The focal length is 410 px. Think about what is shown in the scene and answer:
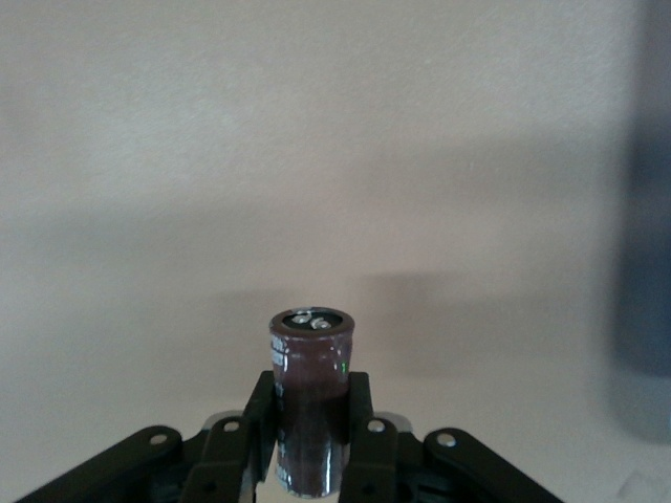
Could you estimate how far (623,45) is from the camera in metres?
0.177

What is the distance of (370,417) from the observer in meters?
0.122

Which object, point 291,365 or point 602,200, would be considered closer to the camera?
point 291,365

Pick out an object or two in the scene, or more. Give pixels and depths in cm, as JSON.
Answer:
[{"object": "upright dark maroon capacitor", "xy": [310, 378], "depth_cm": 13.3}]

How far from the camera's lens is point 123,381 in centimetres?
24.8

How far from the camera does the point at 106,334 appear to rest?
24.0 cm

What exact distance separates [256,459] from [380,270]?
0.117 meters

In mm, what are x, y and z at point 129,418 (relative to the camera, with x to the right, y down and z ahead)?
(-132, 103, 255)

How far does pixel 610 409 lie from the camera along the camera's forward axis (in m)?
0.224

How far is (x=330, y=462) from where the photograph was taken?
5.56 inches

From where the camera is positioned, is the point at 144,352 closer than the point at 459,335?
No

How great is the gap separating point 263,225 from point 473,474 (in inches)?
6.02

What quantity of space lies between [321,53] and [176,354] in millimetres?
183

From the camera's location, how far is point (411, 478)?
10.7 cm

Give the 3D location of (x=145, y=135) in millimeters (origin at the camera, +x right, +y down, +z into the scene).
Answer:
(-99, -61, 206)

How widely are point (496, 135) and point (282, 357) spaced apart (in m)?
0.142

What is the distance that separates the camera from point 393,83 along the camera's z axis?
18.8 cm

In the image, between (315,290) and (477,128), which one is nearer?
(477,128)
